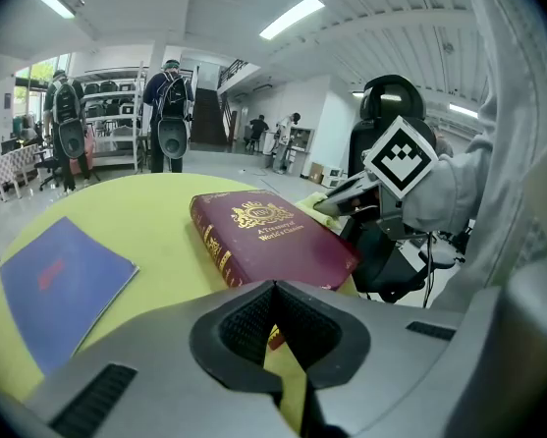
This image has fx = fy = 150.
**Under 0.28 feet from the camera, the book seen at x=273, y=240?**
no

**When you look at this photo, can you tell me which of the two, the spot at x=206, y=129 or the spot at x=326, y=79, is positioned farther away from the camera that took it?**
the spot at x=206, y=129

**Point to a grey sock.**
I'd need a view that shows the grey sock, and this one doesn't.

